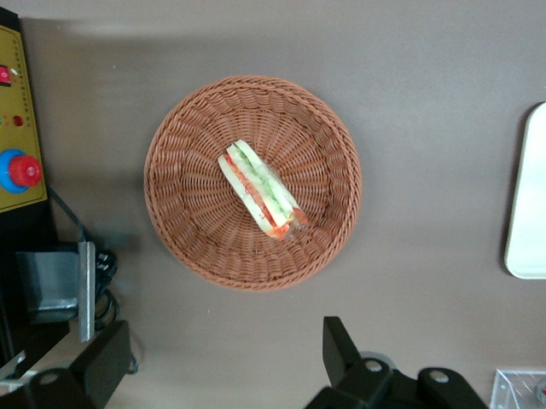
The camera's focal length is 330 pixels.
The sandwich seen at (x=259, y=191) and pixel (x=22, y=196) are 331 millimeters apart.
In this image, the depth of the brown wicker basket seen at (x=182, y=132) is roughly 450 millimeters.
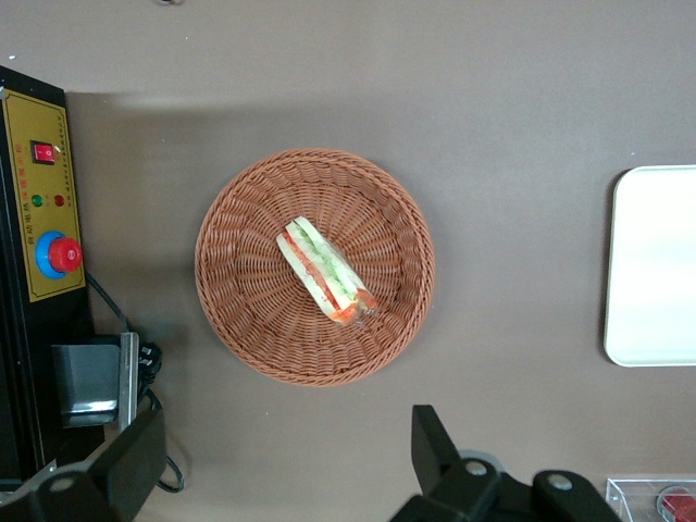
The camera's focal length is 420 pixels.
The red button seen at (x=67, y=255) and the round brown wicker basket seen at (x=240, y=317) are 217 millimeters apart.
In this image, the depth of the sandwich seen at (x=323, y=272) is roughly 461 millimeters.
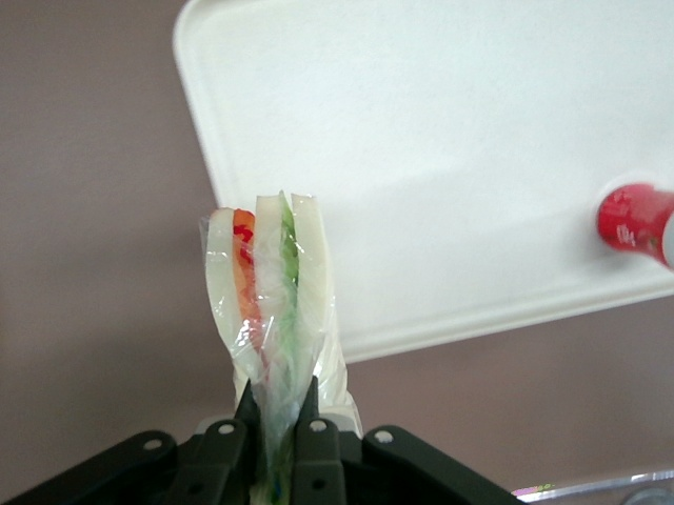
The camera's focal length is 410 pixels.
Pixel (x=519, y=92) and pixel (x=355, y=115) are 114 millimeters apart.
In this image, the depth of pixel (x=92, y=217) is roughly 297 millimeters.
